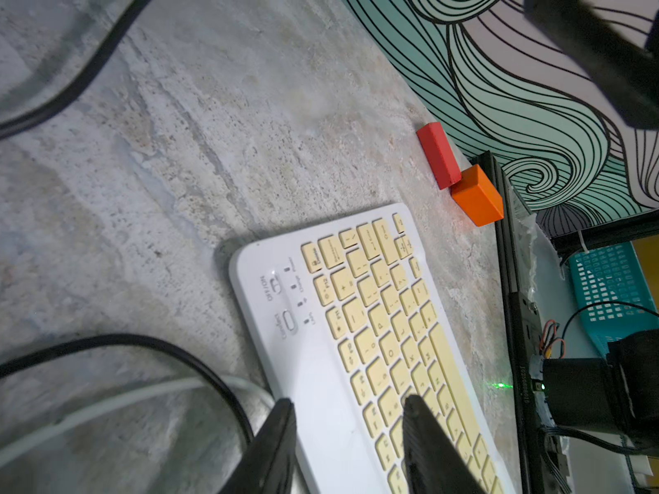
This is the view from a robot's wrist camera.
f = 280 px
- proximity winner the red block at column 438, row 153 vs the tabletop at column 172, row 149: the tabletop
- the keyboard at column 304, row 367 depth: 4.9 in
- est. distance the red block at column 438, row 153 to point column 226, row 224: 8.5 in
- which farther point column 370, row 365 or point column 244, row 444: point column 370, row 365
